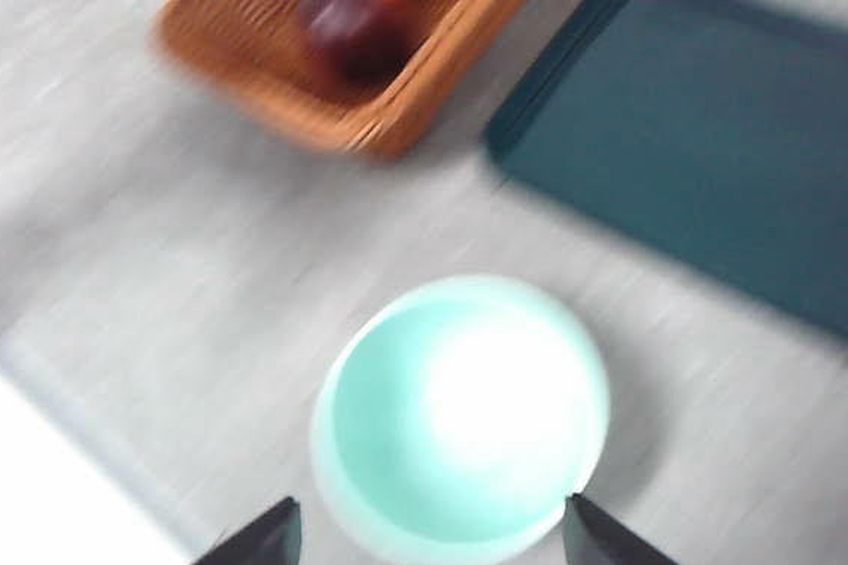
(1) Distance, please: fingertips to the teal bowl at pixel x=459, y=416. No need to be exact.
Solution: 211 mm
(2) Where do I need to move, side to side and up and down, to be pointing at the wicker basket at pixel x=242, y=43? No need to be exact.
Solution: 123 mm left, then 102 mm up
(3) How far forward is the wicker basket at pixel x=242, y=43, measured from the fingertips along where the gripper points? No need to be exact.
Solution: 379 mm
